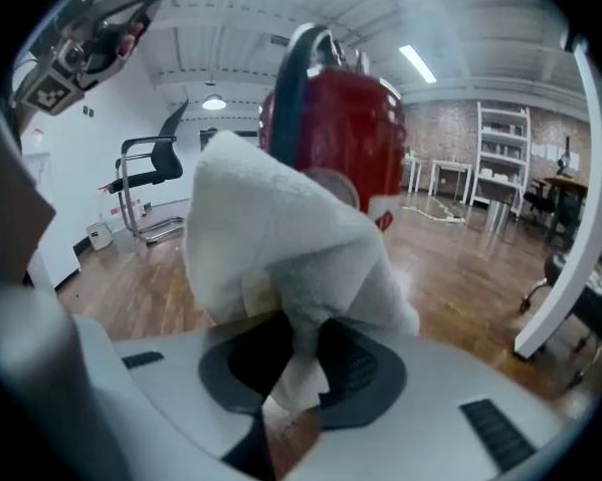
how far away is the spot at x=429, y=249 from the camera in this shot 63.3 centimeters
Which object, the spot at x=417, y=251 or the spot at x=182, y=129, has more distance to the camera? the spot at x=182, y=129
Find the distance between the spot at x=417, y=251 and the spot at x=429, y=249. 8.6 centimeters
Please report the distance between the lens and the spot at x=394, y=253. 63.5 centimeters
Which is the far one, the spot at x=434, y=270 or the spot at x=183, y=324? the spot at x=434, y=270
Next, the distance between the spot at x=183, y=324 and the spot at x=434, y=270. 87.2 centimeters
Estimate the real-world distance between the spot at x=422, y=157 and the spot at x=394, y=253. 394.5 centimeters
